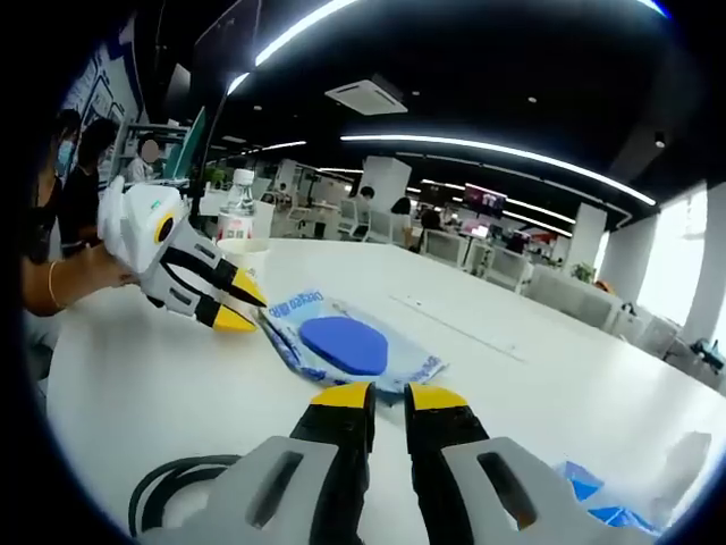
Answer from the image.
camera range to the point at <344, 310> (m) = 0.374
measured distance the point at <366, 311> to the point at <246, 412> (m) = 0.273
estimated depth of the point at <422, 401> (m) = 0.090
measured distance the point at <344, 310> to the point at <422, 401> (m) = 0.294
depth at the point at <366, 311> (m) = 0.403
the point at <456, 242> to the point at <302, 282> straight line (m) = 2.288
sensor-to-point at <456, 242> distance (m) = 2.503
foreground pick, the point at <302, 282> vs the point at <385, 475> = point at <385, 475>
